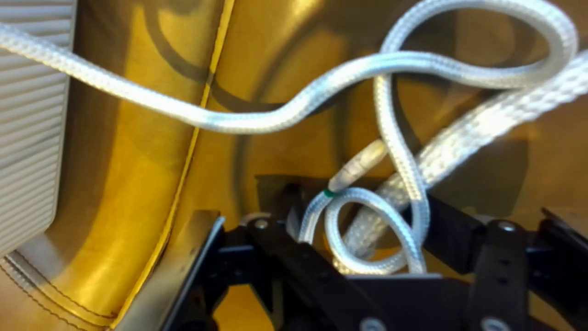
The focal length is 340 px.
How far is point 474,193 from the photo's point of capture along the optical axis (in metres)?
0.146

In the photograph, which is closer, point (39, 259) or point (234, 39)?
point (234, 39)

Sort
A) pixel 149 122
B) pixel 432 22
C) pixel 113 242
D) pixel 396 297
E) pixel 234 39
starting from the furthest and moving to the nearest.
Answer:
pixel 113 242 → pixel 149 122 → pixel 234 39 → pixel 432 22 → pixel 396 297

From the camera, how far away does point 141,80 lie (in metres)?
0.164

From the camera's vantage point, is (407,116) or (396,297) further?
(407,116)

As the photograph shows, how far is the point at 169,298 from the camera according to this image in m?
0.084

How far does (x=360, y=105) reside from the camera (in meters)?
0.144

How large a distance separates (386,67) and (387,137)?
28 mm

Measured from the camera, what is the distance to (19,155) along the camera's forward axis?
0.166 m

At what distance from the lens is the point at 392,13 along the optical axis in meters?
0.127

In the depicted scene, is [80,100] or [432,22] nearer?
[432,22]

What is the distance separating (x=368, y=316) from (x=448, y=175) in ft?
0.312

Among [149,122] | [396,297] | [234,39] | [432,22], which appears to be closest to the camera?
[396,297]

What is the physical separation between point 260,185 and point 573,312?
129 millimetres

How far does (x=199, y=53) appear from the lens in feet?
0.505

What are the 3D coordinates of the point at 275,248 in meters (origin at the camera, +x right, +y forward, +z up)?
(-0.005, 0.103, -0.025)

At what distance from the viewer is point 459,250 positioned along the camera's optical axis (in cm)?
12.6

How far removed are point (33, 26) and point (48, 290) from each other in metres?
0.153

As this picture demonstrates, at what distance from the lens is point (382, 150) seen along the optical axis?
0.145 metres

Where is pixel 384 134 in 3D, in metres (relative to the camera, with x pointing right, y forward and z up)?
(0.037, 0.138, 0.013)

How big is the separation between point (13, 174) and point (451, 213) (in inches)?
8.14

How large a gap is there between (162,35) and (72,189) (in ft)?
0.385

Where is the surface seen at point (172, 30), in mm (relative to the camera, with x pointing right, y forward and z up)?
(-54, 150, 60)
